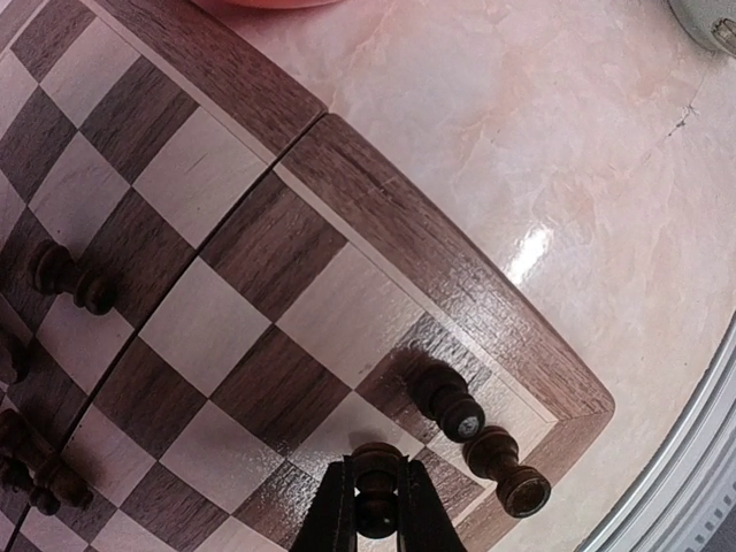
The spot at 688,384 has a depth from the camera of 0.159 m.
The spot at 215,211 has a depth from the camera of 0.106 m.
The spot at 452,460 has a depth from the camera of 0.119 m.
The spot at 265,79 has a depth from the camera of 0.105 m.
The spot at 294,267 has a depth from the camera of 0.109 m.
The spot at 608,354 has a depth from the camera of 0.150 m.
In this image, the depth of the spot at 169,36 is roughly 0.100 m.
The spot at 265,79 and the spot at 688,384 are 0.230 m apart.
